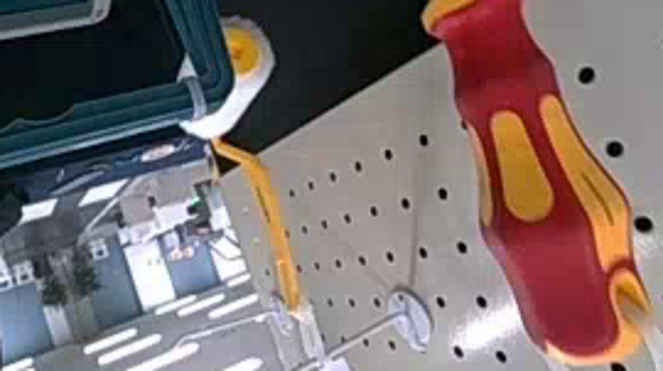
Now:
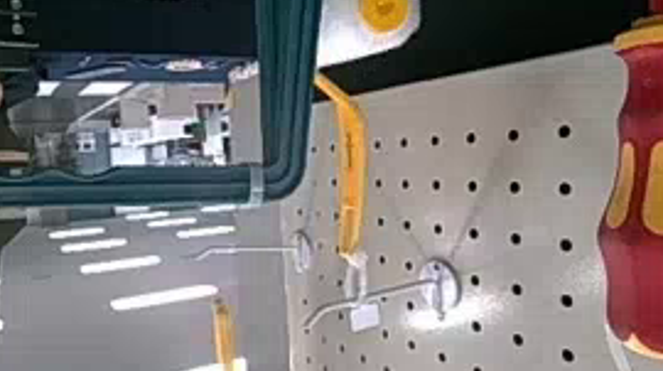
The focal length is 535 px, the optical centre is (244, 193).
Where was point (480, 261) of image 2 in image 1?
[437, 281]
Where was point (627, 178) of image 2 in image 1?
[481, 165]
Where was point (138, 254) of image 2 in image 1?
[175, 346]
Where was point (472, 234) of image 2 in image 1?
[422, 254]
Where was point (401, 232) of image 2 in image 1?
[359, 269]
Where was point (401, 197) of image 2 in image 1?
[348, 233]
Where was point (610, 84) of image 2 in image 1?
hidden
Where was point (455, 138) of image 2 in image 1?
[375, 159]
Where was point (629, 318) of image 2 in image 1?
[539, 324]
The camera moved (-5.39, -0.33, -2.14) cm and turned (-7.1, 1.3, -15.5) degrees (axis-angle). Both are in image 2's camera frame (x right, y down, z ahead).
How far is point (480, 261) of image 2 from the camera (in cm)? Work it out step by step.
Match in image 1: (437, 281)
Lens distortion: small
Without the rotation = (437, 281) rotated by (7.1, -1.3, 15.5) degrees = (399, 260)
Parallax in x = 399 - 480 = -81 px
Pixels from centre = 399 - 244 = 155 px
Depth = (focal length × move right - pixels from centre × move ahead) / parallax = (535 × (-5.39) - 155 × (-2.14)) / (-81) = (-2883.65 - (-331.7)) / (-81) = -2551.95 / (-81) = 31.5 cm
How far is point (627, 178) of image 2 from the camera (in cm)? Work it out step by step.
Match in image 1: (481, 165)
Lens distortion: small
Without the rotation = (481, 165) rotated by (7.1, -1.3, 15.5) degrees = (476, 162)
Parallax in x = 476 - 627 = -151 px
Pixels from centre = 476 - 244 = 232 px
Depth = (focal length × move right - pixels from centre × move ahead) / parallax = (535 × (-5.39) - 232 × (-2.14)) / (-151) = (-2883.65 - (-496.48)) / (-151) = -2387.17 / (-151) = 15.8 cm
